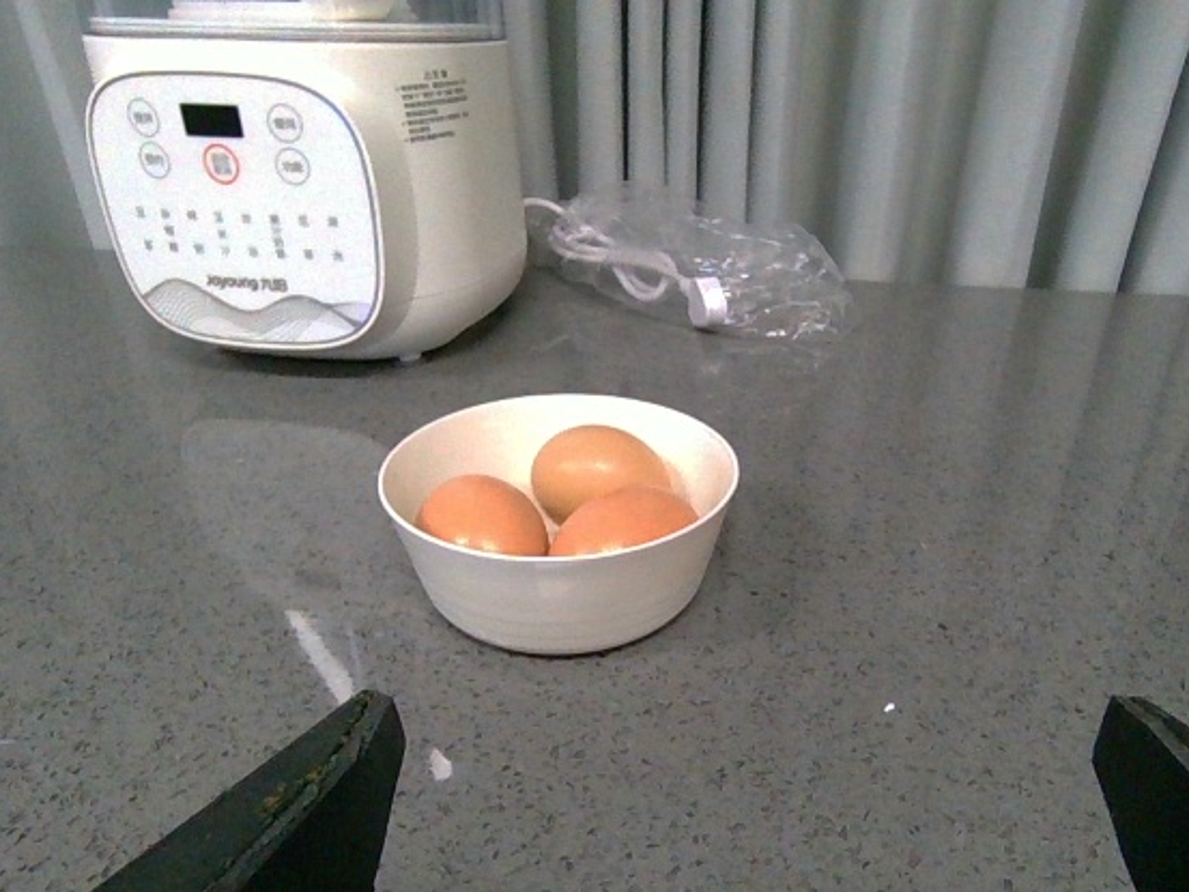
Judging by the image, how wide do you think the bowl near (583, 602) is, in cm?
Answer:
9.8cm.
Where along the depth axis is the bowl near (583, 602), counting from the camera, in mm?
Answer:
250mm.
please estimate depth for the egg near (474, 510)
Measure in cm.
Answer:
26.8cm.
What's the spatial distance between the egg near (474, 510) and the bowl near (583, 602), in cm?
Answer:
4.9cm.
